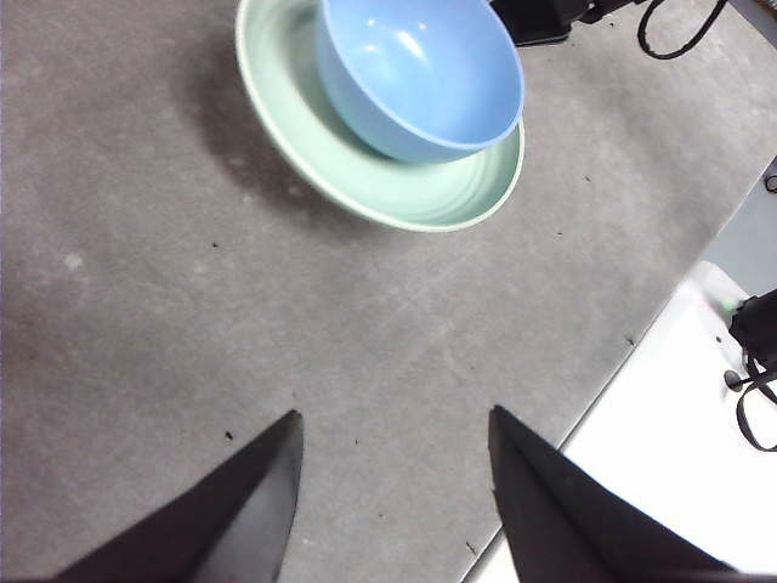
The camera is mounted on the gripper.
How far should I advance the hand so its fingertips are level with the green plate @ [452, 194]? 12.4in
What is the forward (approach-axis) distance from the jaw tips to the blue bowl @ [421, 75]? 14.3in
is the gripper right of the green plate @ [452, 194]
Yes or no? no
Operator question: is the blue bowl @ [421, 75] on the right of the gripper? Yes or no? yes
